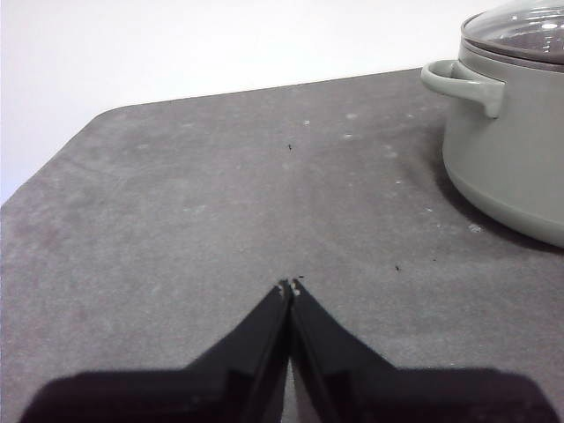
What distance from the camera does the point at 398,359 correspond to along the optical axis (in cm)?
24.7

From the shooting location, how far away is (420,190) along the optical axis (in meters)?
0.396

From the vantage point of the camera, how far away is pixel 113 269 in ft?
1.166

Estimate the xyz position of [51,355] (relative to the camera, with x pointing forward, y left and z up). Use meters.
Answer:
(0.284, 0.167, -0.102)

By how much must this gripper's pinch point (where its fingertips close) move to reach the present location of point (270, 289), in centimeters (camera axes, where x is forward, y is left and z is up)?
(17.7, 1.4, -3.3)

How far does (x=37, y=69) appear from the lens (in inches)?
28.02

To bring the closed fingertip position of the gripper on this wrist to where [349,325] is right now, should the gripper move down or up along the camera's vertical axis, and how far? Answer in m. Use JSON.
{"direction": "down", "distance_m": 0.050}

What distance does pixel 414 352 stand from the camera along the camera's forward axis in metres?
0.249

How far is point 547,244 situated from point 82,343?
35.6cm

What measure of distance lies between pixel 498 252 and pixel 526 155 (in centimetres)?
7.6

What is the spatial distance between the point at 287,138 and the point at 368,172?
0.484 feet

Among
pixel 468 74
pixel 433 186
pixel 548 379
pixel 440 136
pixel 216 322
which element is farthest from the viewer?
pixel 440 136

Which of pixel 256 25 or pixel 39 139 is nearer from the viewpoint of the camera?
pixel 256 25

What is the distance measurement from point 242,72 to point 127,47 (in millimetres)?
203

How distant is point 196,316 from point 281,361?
0.199 meters

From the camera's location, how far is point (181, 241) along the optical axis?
0.376m

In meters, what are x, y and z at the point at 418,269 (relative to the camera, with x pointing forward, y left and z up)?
(0.308, -0.100, -0.044)

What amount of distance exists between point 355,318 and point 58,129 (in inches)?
28.75

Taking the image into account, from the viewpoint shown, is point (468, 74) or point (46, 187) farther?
point (46, 187)

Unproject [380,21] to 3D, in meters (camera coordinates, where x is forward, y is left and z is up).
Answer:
(0.706, -0.161, 0.335)

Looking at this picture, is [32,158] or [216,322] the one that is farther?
[32,158]

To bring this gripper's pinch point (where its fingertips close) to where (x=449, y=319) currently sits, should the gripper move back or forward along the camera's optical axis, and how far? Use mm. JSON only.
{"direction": "forward", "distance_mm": 133}

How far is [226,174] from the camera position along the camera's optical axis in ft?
1.577

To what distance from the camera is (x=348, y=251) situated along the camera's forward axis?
0.336 metres

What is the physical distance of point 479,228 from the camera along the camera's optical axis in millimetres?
337

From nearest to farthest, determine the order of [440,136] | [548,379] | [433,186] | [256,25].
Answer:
1. [548,379]
2. [433,186]
3. [440,136]
4. [256,25]

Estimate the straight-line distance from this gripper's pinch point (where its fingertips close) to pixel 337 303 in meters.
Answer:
0.166
